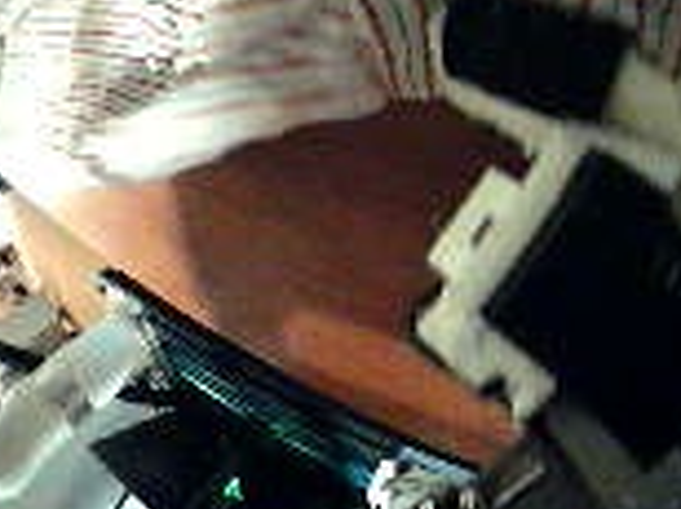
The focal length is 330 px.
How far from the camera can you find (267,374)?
323 mm

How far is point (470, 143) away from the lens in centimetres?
8.3

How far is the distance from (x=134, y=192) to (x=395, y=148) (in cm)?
15.8

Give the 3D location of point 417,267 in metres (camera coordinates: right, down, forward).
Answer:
(0.026, 0.004, 0.110)

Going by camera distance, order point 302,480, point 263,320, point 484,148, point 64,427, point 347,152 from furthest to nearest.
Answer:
point 302,480 > point 64,427 > point 263,320 > point 347,152 > point 484,148

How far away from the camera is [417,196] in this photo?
0.098m

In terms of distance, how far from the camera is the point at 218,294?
179 millimetres

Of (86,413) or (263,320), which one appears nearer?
(263,320)

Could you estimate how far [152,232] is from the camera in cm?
18.5

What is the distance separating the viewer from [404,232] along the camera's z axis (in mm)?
106

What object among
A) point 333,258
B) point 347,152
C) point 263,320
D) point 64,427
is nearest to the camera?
point 347,152

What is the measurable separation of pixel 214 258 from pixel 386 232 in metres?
0.097

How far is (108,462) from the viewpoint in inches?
13.93

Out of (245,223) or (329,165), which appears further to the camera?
(245,223)

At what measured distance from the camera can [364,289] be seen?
0.126 meters

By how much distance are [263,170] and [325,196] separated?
27 mm

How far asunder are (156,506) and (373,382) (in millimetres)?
399

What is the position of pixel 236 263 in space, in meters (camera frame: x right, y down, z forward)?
(-0.050, 0.004, 0.157)

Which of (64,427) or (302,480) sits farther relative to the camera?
(302,480)

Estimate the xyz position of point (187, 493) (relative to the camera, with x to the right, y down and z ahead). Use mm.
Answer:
(-209, 327, 370)

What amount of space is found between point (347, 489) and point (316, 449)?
0.283 feet

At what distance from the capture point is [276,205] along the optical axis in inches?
4.98

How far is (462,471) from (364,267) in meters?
0.234
